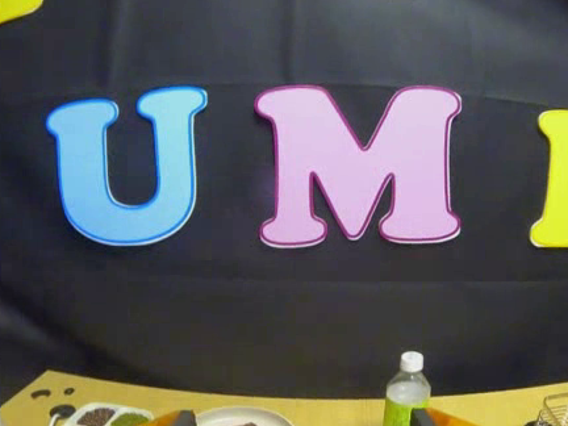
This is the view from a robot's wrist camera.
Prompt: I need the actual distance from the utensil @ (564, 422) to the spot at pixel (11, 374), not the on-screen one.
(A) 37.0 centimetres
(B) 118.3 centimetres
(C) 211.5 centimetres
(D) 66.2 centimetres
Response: B

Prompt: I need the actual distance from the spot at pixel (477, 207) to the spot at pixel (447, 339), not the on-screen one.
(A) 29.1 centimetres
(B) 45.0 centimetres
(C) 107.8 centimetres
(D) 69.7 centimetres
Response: A

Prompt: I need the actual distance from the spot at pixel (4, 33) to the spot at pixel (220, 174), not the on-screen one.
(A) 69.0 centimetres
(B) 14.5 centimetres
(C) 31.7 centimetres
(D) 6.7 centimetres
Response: A

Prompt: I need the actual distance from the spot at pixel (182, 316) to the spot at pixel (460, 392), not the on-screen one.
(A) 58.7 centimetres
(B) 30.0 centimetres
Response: A

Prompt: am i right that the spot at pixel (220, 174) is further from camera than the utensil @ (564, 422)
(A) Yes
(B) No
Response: A

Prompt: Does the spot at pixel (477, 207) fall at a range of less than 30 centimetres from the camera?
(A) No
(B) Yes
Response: A

